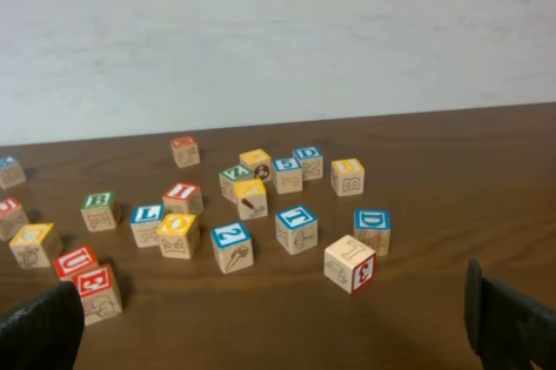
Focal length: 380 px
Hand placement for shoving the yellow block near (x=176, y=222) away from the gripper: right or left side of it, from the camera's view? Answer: Right.
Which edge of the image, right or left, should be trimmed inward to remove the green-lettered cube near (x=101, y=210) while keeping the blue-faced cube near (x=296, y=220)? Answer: Left.
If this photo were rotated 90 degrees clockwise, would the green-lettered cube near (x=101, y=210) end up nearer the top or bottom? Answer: Top.
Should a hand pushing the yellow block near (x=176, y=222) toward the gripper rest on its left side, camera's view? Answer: Yes.
